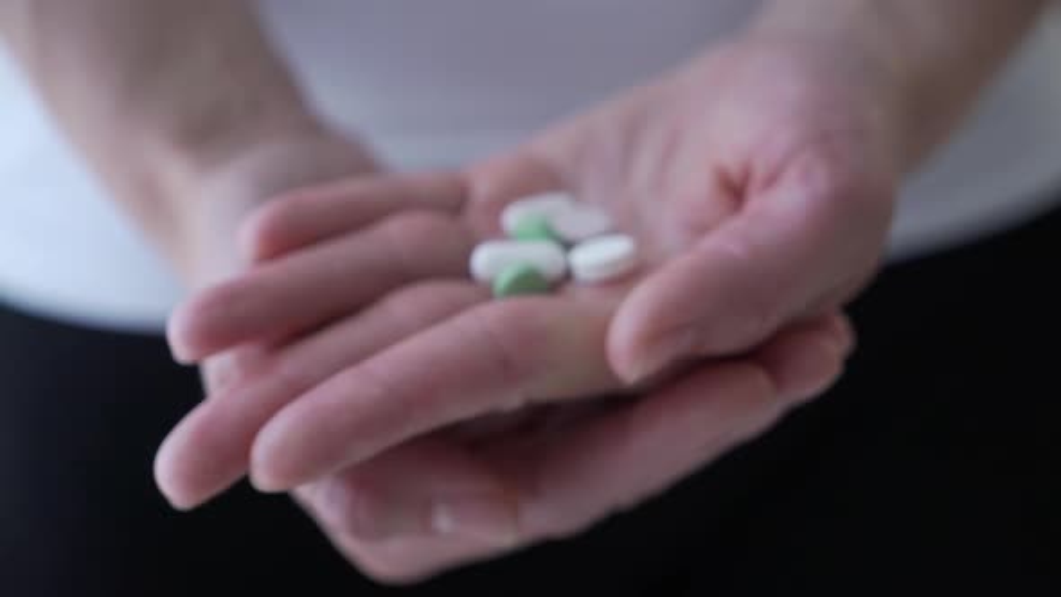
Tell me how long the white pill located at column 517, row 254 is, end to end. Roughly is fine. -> Maybe 2 cm.
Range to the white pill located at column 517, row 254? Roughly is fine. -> 35 cm, roughly.
